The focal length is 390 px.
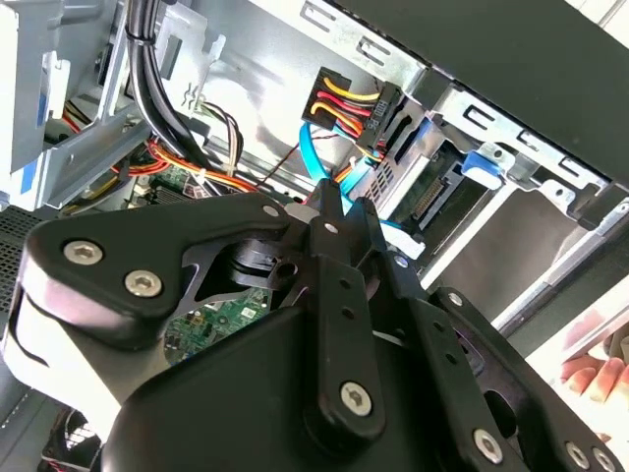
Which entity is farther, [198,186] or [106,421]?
[198,186]

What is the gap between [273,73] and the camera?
0.295 metres

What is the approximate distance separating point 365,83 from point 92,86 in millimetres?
204

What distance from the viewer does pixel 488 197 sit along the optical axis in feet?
0.591

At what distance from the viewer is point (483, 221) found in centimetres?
18.4

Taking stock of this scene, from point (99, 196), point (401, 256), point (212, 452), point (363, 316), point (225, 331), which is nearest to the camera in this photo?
point (212, 452)

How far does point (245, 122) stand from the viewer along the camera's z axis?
0.317 m

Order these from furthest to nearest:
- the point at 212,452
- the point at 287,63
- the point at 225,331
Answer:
the point at 225,331 → the point at 287,63 → the point at 212,452

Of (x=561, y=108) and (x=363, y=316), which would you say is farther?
(x=561, y=108)

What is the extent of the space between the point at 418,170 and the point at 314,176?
48 mm

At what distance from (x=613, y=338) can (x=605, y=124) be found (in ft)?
1.334

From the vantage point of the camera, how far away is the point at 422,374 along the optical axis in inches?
3.25

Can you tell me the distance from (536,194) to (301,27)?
0.600ft

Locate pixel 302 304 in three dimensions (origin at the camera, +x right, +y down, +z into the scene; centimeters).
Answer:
(-0.3, 1.7, 9.3)

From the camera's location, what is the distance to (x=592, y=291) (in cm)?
17.9

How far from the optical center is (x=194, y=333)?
420 millimetres

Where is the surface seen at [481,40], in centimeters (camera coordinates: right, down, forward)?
(5.5, -6.3, 12.6)

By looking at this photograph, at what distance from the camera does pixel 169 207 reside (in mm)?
93

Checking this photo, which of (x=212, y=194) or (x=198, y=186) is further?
(x=198, y=186)

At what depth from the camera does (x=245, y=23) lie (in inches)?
10.91

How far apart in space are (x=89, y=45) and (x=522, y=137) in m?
0.267

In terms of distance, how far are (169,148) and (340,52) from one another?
0.458ft

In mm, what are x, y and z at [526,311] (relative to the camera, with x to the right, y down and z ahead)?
(105, 38, 191)
